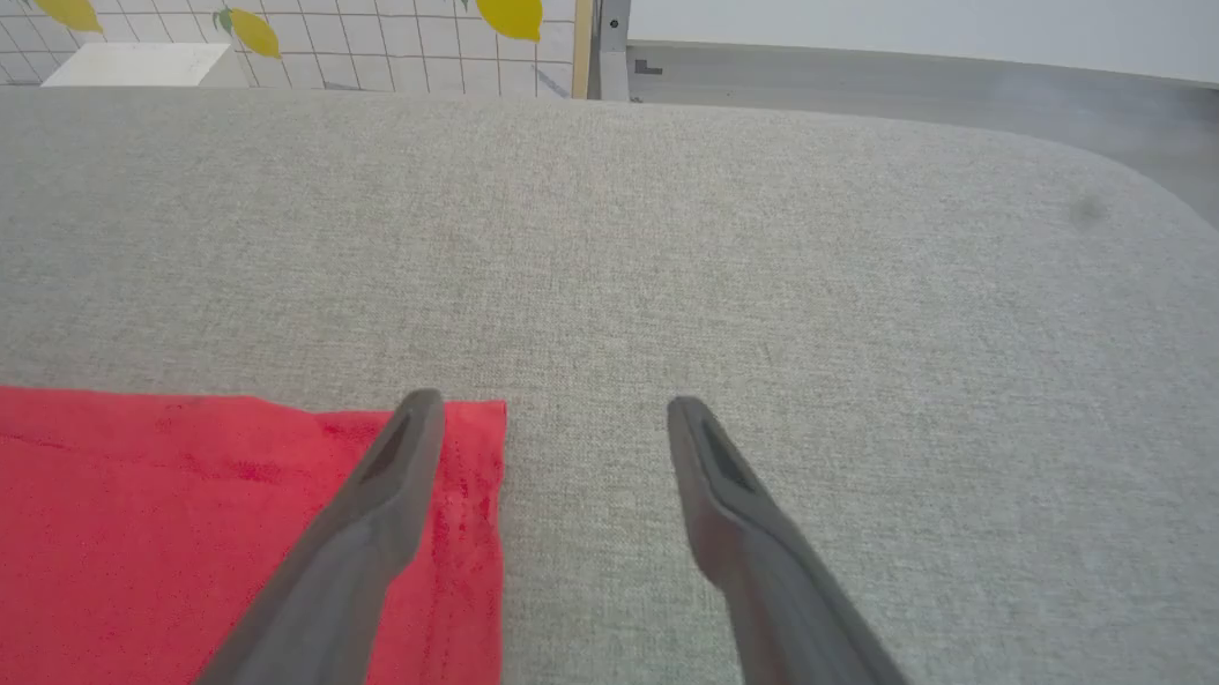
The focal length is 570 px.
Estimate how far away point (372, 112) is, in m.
0.264
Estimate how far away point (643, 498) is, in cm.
14.9
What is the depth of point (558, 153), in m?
0.242
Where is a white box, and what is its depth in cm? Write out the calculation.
Location: (139, 65)
Edges: (62, 64), (238, 64)
Size in the image = 238 - 62 = 176 px
Real size ~ 23.9 cm
Depth = focal length * real size / size in the image = 570 * 23.9 / 176 = 77.4 cm
